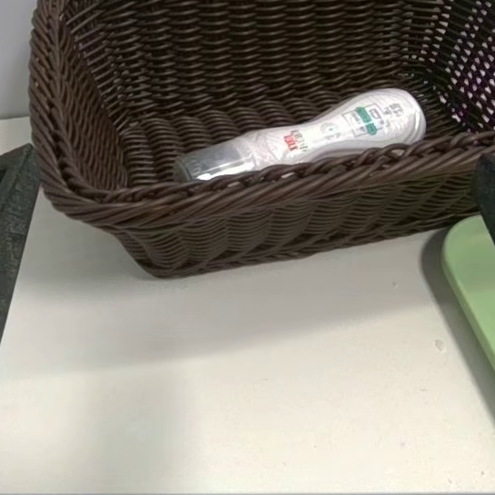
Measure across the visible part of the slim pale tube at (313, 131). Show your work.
Physical span ≈ 14.9 cm
Endpoints: (179, 157), (424, 110)
Span in pixels = √((424 - 179)² + (157 - 110)²) = 249 px
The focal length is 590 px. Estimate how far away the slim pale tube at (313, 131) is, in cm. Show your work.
Distance = focal length × physical span / span in pixels = 590 × 14.9 / 249 = 35.3 cm
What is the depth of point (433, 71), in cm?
42.0
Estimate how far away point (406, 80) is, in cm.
42.8
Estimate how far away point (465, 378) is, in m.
0.283
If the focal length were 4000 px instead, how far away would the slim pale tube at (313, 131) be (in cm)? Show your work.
Distance = focal length × physical span / span in pixels = 4000 × 14.9 / 249 = 239.4 cm
